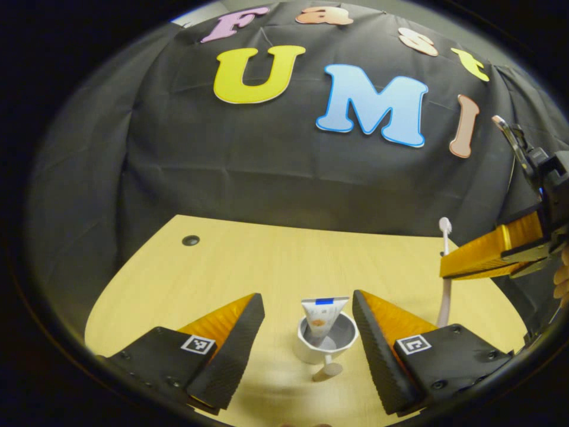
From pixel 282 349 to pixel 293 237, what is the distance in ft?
1.334

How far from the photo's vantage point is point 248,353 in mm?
89

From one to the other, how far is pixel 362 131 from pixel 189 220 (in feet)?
2.390

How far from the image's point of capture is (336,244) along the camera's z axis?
23.02 inches

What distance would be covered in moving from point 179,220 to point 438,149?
1077 millimetres

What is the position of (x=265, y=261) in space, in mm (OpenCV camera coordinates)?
(-52, 143, 483)

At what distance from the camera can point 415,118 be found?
1.615 feet

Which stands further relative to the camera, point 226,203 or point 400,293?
point 226,203

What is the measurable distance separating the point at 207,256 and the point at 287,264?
222mm

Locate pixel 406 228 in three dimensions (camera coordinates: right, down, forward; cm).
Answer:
(50.1, 7.2, 66.0)

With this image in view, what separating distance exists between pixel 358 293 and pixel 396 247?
0.556m

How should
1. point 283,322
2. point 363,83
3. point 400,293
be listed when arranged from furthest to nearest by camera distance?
1. point 363,83
2. point 400,293
3. point 283,322

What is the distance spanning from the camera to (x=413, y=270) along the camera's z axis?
45.2 cm

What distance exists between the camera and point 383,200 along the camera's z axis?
62.9cm

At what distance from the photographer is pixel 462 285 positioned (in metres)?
0.353

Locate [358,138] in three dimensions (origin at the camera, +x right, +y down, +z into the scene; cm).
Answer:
(24.6, -29.5, 56.1)

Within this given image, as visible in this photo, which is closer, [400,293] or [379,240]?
[400,293]

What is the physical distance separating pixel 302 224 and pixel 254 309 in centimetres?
57.1

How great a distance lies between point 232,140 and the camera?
1.962ft

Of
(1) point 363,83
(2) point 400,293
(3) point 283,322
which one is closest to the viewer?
(3) point 283,322

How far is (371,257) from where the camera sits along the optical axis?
520mm

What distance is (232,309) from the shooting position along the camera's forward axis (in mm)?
116

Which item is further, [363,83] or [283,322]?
[363,83]
